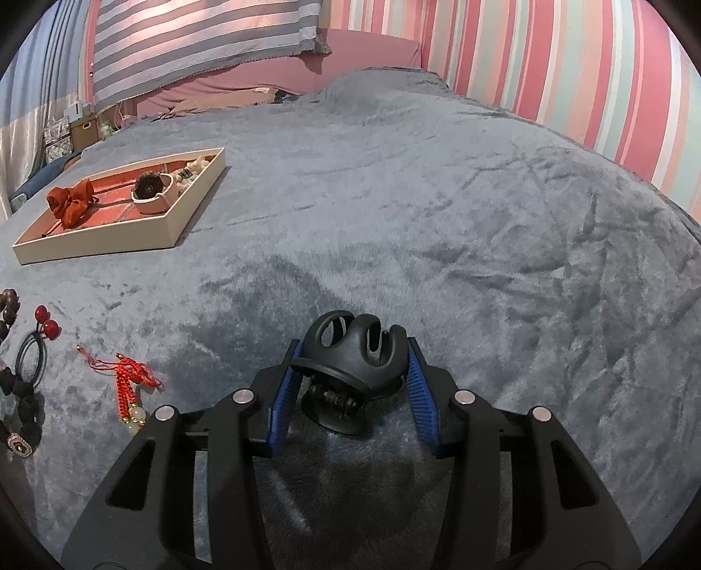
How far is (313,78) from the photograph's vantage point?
4.517 ft

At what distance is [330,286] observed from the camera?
18.5 cm

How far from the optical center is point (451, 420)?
6.9 cm

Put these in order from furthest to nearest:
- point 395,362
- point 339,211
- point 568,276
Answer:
point 339,211
point 568,276
point 395,362

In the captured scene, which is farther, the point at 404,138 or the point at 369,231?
the point at 404,138

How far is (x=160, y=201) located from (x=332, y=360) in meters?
0.297

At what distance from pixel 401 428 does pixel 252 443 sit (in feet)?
0.272

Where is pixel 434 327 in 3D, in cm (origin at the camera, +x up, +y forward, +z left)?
(-3.0, 16.1, -5.3)

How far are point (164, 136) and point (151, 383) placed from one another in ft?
3.125

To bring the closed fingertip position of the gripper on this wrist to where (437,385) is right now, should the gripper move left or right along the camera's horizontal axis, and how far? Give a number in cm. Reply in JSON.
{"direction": "right", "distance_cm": 2.9}

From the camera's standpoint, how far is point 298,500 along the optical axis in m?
0.090

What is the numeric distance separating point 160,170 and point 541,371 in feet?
1.841

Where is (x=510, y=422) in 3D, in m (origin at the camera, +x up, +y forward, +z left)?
(-0.047, 0.067, -0.052)

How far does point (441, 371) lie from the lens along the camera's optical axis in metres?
0.093

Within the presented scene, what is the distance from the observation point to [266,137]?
555mm

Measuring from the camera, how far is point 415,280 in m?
0.190

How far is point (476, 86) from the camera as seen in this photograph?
998 mm

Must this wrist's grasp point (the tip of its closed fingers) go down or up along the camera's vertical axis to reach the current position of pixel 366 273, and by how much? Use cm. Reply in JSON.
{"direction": "up", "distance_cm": 4.0}

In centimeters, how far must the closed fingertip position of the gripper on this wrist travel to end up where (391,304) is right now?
5.7

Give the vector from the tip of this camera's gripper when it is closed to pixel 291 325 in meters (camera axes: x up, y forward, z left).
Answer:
(0.008, 0.030, 0.037)

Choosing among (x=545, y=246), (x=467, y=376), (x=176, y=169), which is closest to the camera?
(x=467, y=376)

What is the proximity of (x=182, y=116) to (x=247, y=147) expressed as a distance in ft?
3.613

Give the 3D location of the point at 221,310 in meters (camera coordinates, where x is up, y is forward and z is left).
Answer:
(-0.020, 0.159, 0.083)

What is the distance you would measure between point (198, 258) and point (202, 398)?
12.9 cm

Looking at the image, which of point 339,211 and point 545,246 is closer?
point 545,246

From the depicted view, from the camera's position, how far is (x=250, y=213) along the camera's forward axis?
267 mm

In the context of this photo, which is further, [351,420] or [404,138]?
[404,138]
